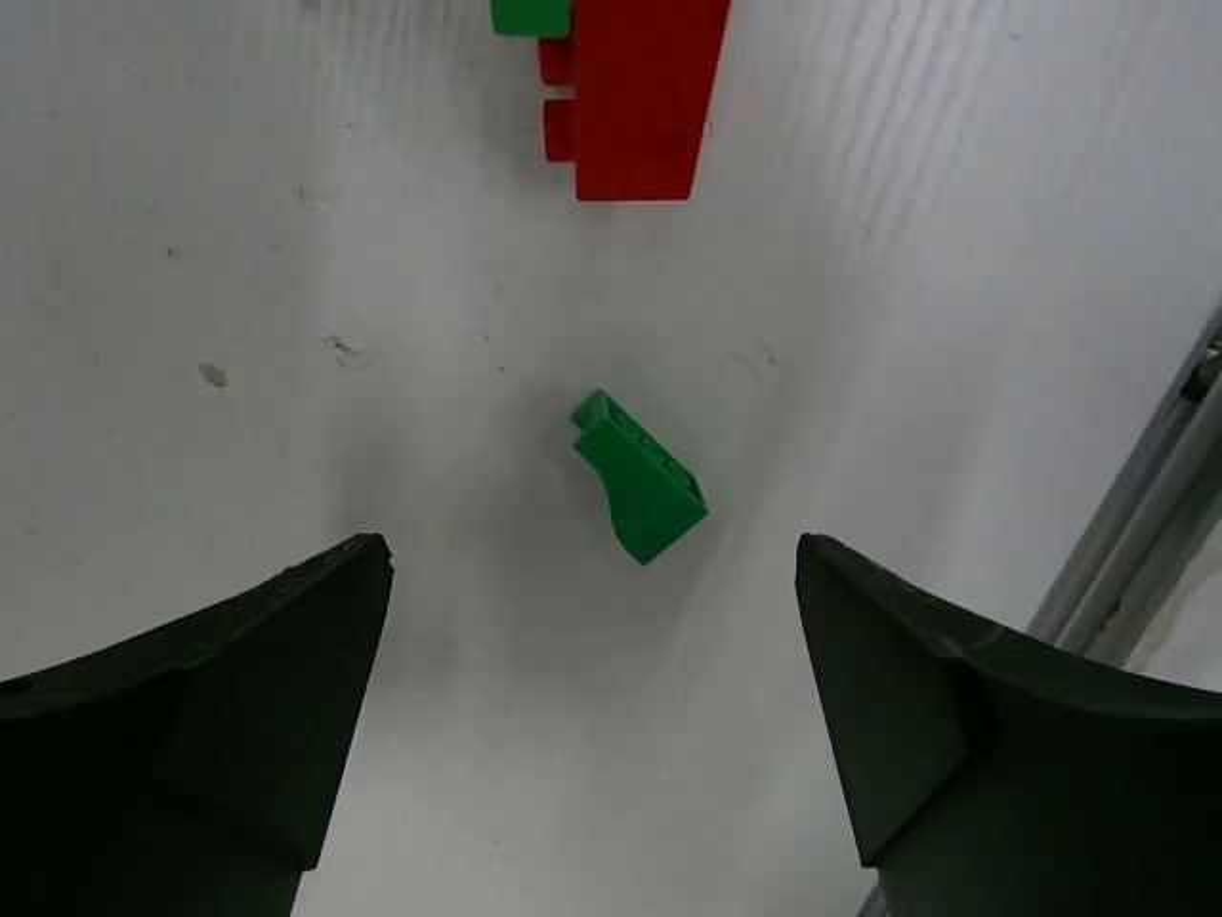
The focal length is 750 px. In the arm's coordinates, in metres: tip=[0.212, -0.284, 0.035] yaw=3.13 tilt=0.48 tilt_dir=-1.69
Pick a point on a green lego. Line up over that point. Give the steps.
Green lego: pixel (655, 497)
Where the gripper would land: (585, 496)
Gap right in the picture ~ 0.014 m
Gap up in the picture ~ 0.006 m
Picture right, in the arm's axes = (cos(yaw), sin(yaw)) = (cos(3.13), sin(3.13)) = (-1.000, 0.012)
Picture up, in the arm's axes = (-sin(yaw), cos(yaw)) = (-0.012, -1.000)
Move = gap right * picture right + gap up * picture up = 0.014 * (-1.000, 0.012) + 0.006 * (-0.012, -1.000) = (-0.014, -0.006) m
Goal = tip + move = (0.212, -0.284) + (-0.014, -0.006) = (0.198, -0.290) m
Length of the move = sqrt((-0.014)**2 + (-0.006)**2) = 0.015 m
Lined up to begin with (within 0.02 m)? 0.015 < 0.02, so yes
